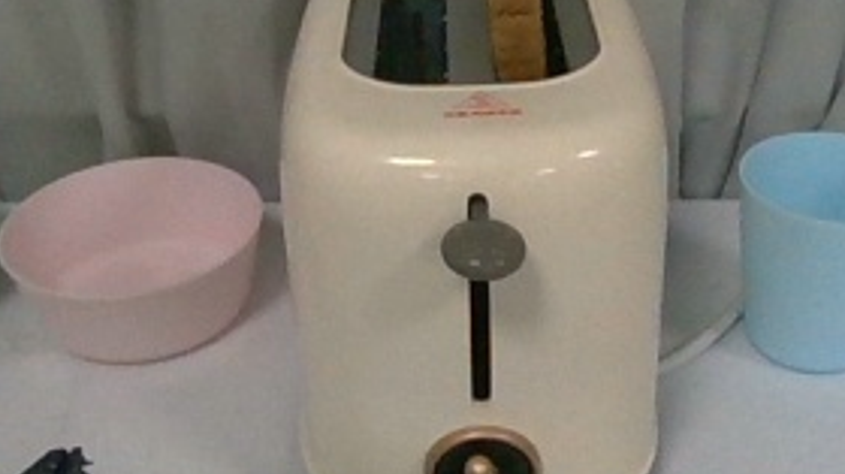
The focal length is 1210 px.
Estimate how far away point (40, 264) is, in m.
0.550
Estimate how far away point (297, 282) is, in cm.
39.9
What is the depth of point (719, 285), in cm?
56.0
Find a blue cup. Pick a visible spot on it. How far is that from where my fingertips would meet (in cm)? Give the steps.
Where the fingertips would meet: pixel (528, 456), depth ≈ 10.0 cm
Blue cup: pixel (837, 224), depth ≈ 45.6 cm
Ahead = object depth − fingertip depth = 45.6 − 10.0 = 35.6 cm
Right of the fingertips ≈ 14.6 cm
Down from the fingertips ≈ -0.8 cm
Total distance = √(ahead² + right² + down²) = √(35.6² + 14.6² + (-0.8)²) = 38.5 cm
